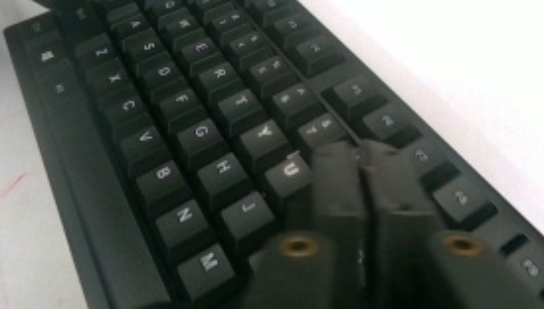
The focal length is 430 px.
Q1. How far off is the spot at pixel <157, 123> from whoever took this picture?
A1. 173 mm

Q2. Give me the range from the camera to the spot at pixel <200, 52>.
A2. 186 mm

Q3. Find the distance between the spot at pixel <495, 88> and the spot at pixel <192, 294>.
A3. 154 mm

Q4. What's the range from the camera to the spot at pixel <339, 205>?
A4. 79 mm

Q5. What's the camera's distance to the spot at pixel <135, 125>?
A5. 169 mm

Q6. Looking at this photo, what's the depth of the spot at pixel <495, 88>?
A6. 185 mm

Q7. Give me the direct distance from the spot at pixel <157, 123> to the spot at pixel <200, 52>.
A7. 37 mm

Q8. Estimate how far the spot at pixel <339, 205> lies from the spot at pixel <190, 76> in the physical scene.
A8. 121 mm

